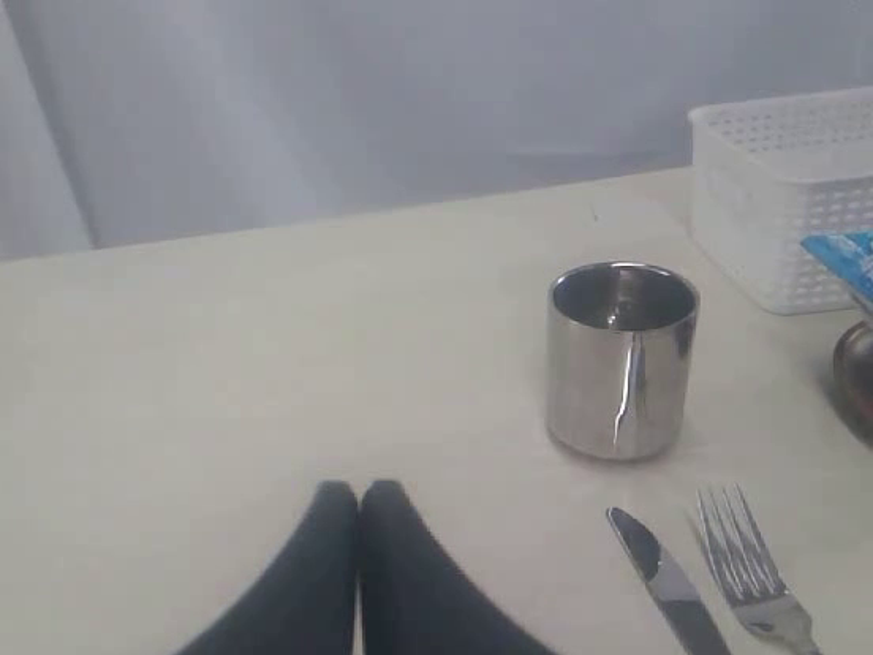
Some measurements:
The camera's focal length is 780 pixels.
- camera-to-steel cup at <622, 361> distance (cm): 34
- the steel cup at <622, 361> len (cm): 10
